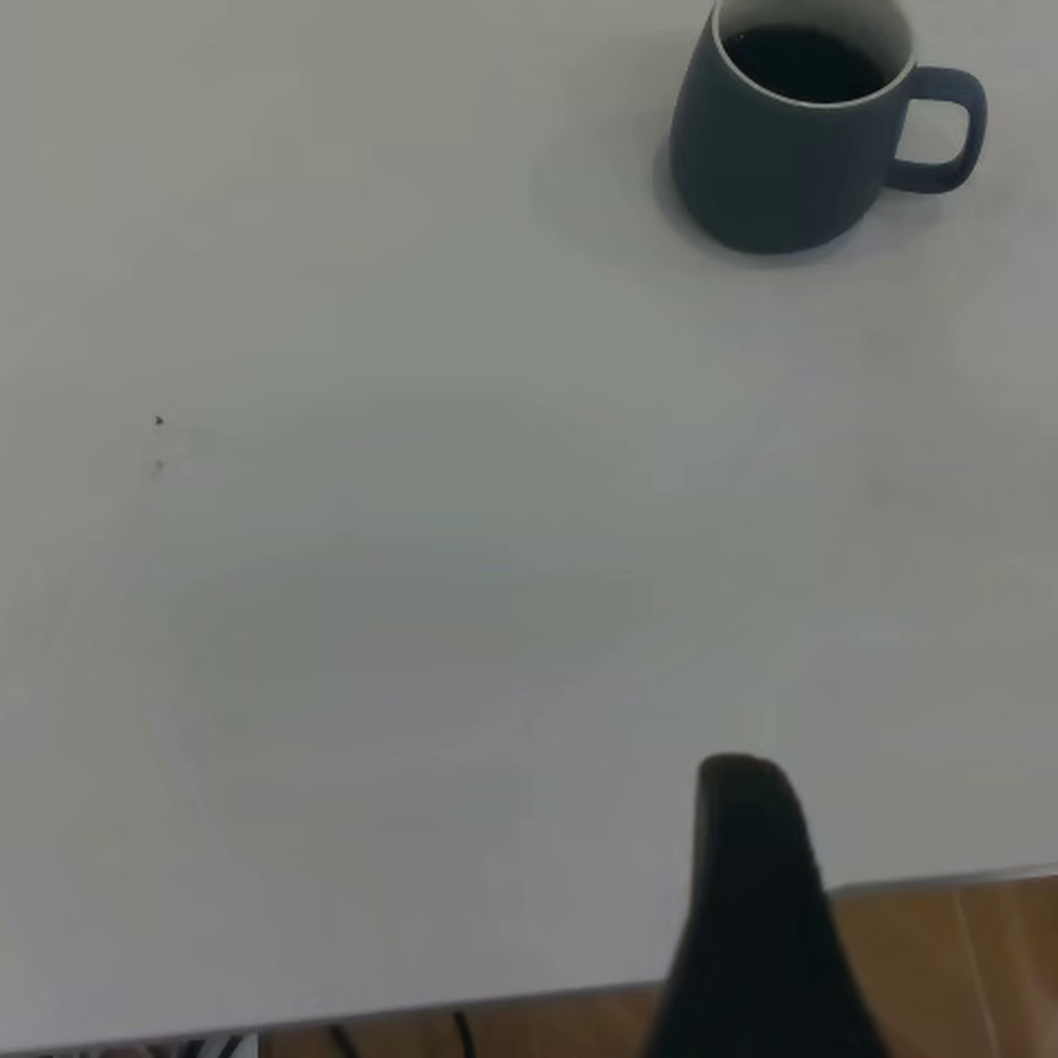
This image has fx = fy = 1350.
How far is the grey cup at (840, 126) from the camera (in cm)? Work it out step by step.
True size ≈ 13.1 cm
Edge pixels: (673, 126), (984, 126)
Apparent size = 984 - 673 = 311 px
Distance from the camera = focal length · true size / apparent size = 1350 · 13.1 / 311 = 56.9 cm
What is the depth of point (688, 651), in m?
0.508
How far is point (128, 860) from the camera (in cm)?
47.0
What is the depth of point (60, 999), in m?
0.451
